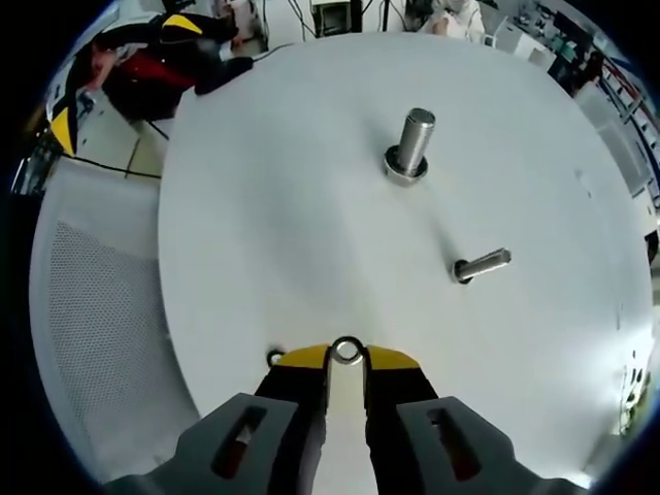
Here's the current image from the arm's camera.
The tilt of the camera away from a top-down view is 17°.
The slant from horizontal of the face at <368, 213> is 0°.
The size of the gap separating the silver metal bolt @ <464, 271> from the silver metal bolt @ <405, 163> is 0.067 m.
